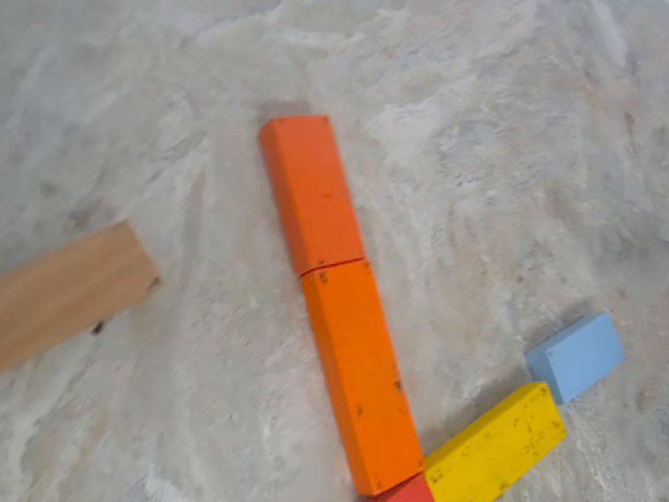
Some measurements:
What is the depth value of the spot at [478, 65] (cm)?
about 34.2 cm

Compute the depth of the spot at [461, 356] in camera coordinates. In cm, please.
about 28.7 cm

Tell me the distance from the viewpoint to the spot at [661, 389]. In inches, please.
about 14.3 in

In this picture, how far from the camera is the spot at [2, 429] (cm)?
about 18.6 cm

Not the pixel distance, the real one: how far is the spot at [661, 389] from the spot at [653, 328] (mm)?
about 37 mm

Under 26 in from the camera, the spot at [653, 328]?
yes

